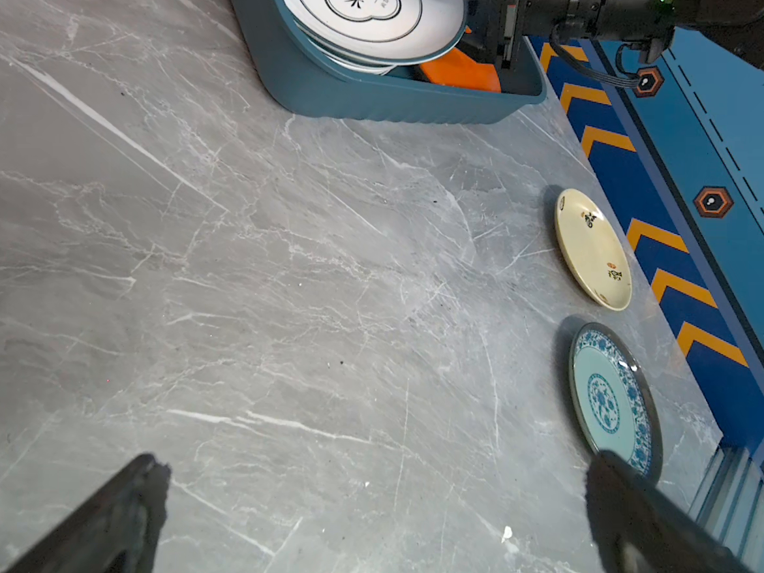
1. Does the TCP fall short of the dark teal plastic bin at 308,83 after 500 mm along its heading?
no
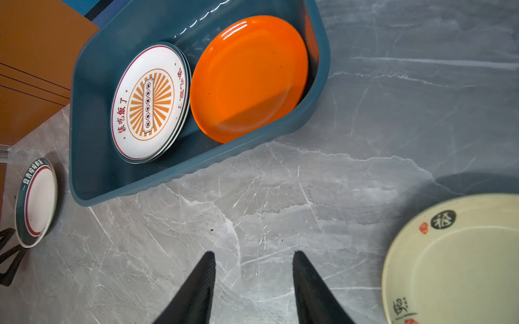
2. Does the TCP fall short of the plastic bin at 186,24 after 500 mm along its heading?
no
